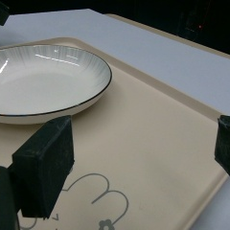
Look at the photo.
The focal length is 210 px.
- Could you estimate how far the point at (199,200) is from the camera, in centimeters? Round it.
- Roughly 16 cm.
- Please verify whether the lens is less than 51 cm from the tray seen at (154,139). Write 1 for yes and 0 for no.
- 1
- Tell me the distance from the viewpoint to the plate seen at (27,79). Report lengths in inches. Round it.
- It's 12 in away.
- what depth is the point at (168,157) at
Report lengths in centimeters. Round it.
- It's roughly 20 cm from the lens.
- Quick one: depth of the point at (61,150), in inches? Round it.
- The point at (61,150) sits about 3 in away.
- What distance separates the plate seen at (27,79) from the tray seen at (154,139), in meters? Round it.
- Just about 0.20 m.
